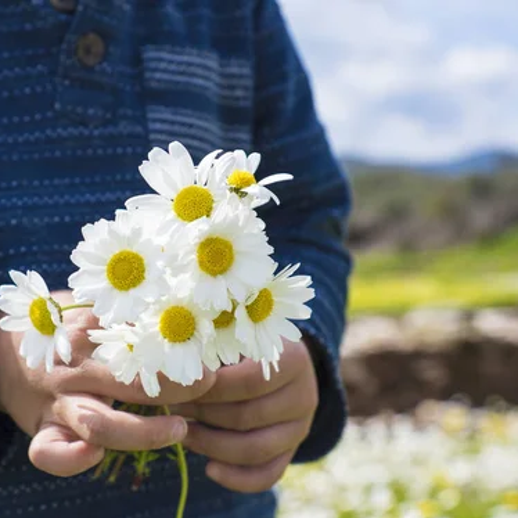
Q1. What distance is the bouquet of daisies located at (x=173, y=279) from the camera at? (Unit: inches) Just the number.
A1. 28.5

